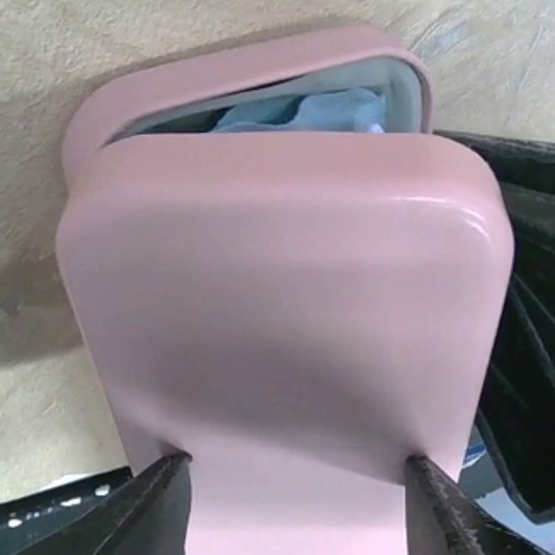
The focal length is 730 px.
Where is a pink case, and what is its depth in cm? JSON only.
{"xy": [285, 259], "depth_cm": 10.7}
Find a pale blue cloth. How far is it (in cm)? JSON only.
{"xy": [346, 111], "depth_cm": 13.7}
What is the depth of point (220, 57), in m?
0.126
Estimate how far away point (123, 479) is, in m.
0.202
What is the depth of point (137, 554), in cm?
10.0
